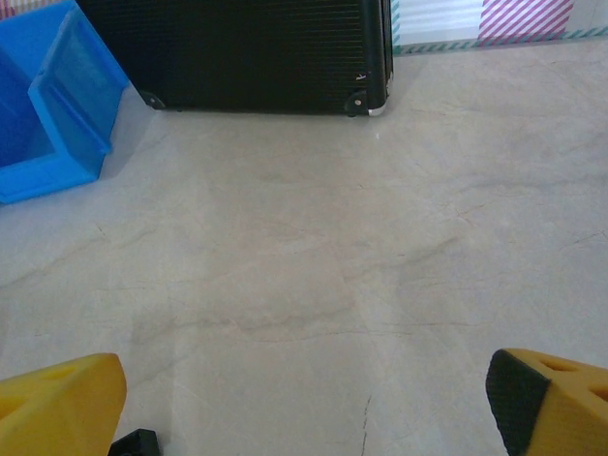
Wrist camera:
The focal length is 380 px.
Along the camera's viewing axis, the spot at [57, 389] is 3 inches out.
The picture puts the spot at [81, 117] at a depth of 16 inches.
The distance between the lens and the black briefcase near [237, 53] is 14 inches.
The camera sees the spot at [107, 119] at a depth of 19 inches.
Between the spot at [567, 206] and the spot at [64, 31], the one lying at greater depth is the spot at [64, 31].
